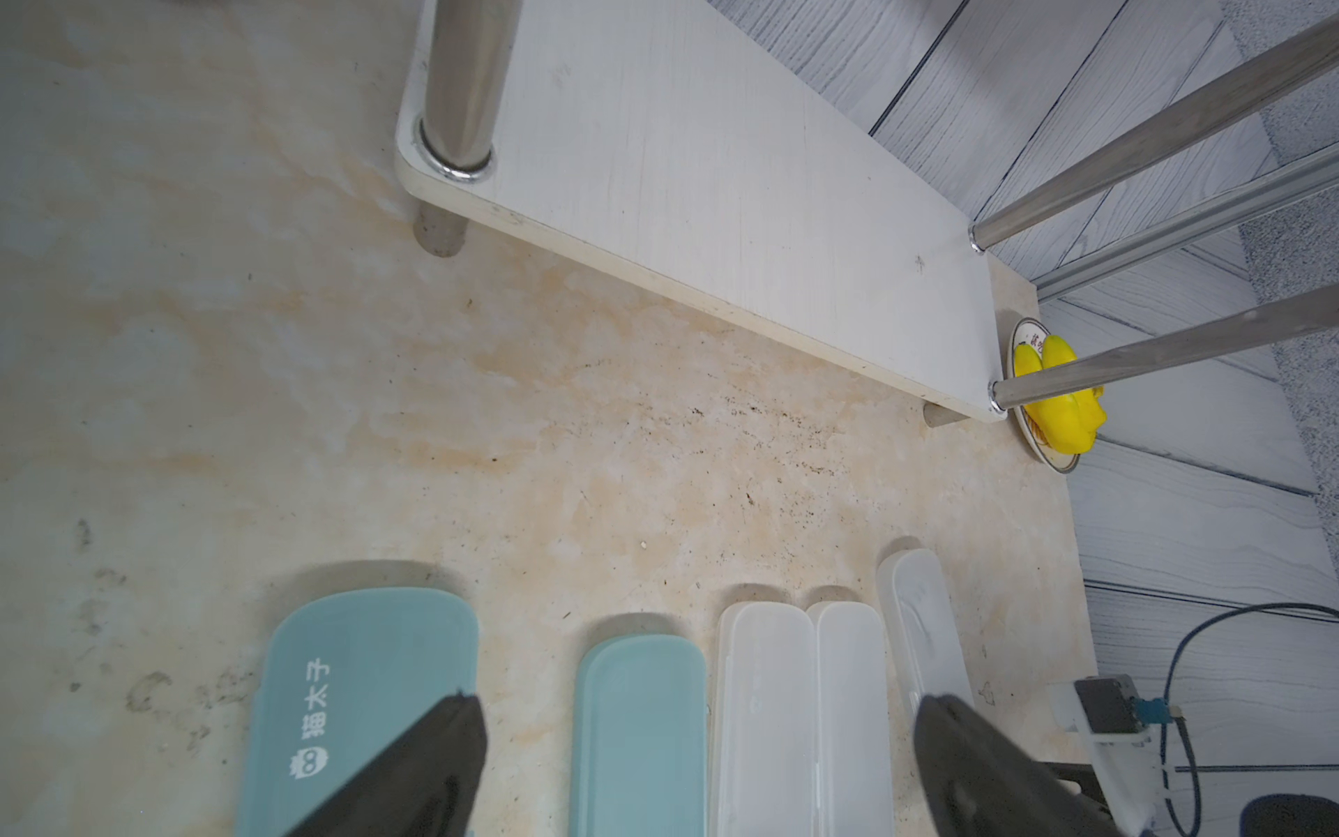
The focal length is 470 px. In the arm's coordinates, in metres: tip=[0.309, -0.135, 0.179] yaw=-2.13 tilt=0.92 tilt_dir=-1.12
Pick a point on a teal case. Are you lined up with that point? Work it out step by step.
Teal case: at (388, 643)
Spot straight below the gripper: (492, 635)
Offset right in the image ≈ -0.045 m
Offset up in the image ≈ 0.002 m
Image right, in the arm's axes = (cos(yaw), sin(yaw)) = (cos(-2.13), sin(-2.13)) = (-0.531, -0.848)
Image up, in the arm's axes = (-sin(yaw), cos(yaw)) = (0.848, -0.531)
Move = offset right × image right + offset up × image up = -0.045 × (-0.531, -0.848) + 0.002 × (0.848, -0.531) = (0.026, 0.037) m
Target = tip + move = (0.309, -0.135) + (0.026, 0.037) = (0.335, -0.098) m
Length of the move = √(0.026² + 0.037²) = 0.045 m
Lined up (within 0.02 m)? 0.045 ≥ 0.02, so no
